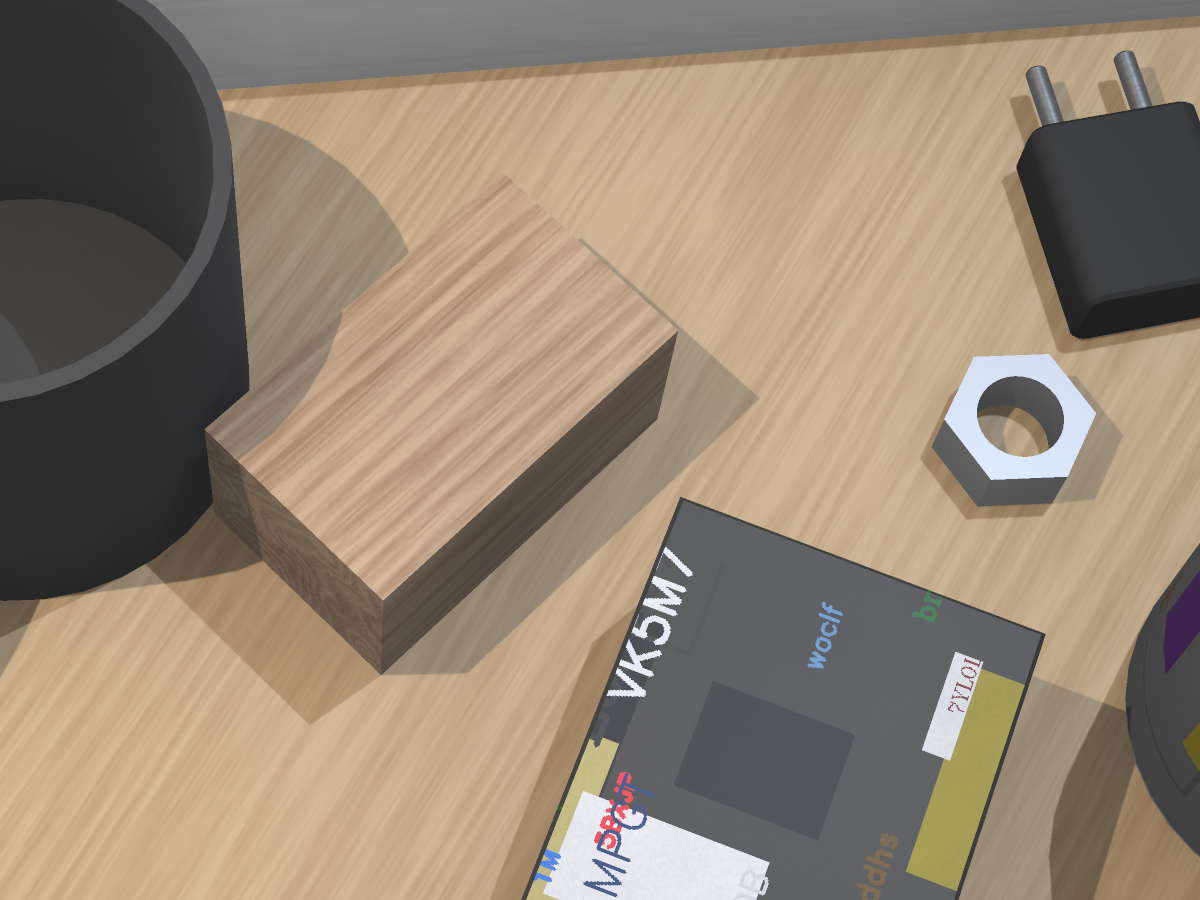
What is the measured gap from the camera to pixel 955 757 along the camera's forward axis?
0.488m

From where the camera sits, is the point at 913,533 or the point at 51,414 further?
the point at 913,533

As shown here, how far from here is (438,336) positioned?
0.520 meters

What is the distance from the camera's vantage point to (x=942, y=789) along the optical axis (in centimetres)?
48.6

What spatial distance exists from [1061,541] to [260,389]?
15.8cm

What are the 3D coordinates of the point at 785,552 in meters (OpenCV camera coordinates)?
(0.032, 0.018, 0.501)

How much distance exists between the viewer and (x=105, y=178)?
552mm

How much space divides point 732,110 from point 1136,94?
0.082 meters

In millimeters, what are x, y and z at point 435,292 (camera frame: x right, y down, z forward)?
(-30, -28, 524)

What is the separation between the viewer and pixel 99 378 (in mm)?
463

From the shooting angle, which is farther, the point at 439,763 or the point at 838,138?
the point at 838,138

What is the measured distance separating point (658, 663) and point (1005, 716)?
0.060 meters

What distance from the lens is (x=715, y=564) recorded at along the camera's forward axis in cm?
49.9

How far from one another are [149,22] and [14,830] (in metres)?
0.147

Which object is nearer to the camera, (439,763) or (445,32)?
(439,763)

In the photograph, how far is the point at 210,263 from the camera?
0.470 metres

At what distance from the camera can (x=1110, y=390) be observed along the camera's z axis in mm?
571
